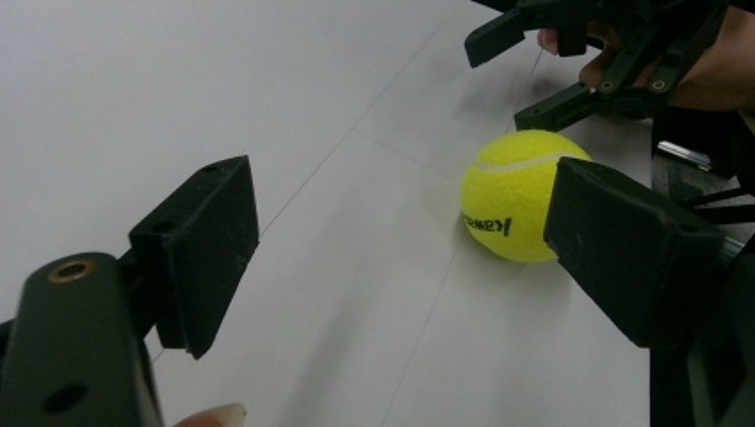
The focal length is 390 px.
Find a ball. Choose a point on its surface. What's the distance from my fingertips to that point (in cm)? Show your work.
Where the fingertips would meet: at (394, 196), depth ≈ 10.8 cm
Ball: at (515, 194), depth ≈ 16.9 cm
Forward = object depth - fingertip depth = 16.9 - 10.8 = 6.1 cm
Right of the fingertips ≈ 5.6 cm
Down from the fingertips ≈ -0.4 cm
Total distance = sqrt(forward^2 + right^2 + down^2) = sqrt(6.1^2 + 5.6^2 + (-0.4)^2) = 8.3 cm
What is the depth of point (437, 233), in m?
0.22
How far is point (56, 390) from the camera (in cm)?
4.7
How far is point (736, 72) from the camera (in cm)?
24.2
